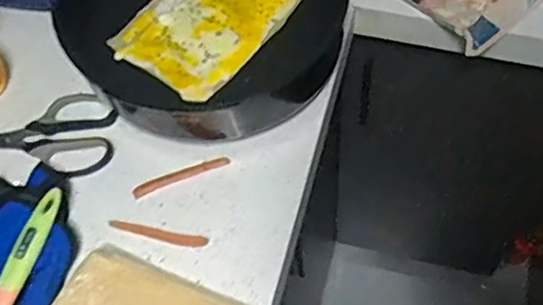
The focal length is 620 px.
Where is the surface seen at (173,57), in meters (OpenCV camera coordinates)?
(-0.100, -0.099, 0.680)

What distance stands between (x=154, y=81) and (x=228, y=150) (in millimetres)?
106

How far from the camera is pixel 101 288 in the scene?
0.586 m

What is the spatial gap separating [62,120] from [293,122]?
25.4cm

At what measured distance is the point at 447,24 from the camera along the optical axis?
73.7 cm

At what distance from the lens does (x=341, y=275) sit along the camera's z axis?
1465 millimetres

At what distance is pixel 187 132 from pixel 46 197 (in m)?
0.148

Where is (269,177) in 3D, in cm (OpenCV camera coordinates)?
(0.0, 2.7, 64.0)

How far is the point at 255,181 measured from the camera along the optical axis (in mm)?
643

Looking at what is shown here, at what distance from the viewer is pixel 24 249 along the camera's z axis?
588 mm

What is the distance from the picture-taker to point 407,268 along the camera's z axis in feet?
4.793

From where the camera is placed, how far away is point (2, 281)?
580 millimetres

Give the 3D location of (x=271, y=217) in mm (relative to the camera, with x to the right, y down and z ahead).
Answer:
(1, 66, 621)

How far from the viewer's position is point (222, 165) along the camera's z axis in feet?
2.172

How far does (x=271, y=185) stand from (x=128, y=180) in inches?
5.87

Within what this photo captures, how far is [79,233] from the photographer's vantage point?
2.069 ft

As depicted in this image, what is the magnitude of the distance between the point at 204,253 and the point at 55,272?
0.137m
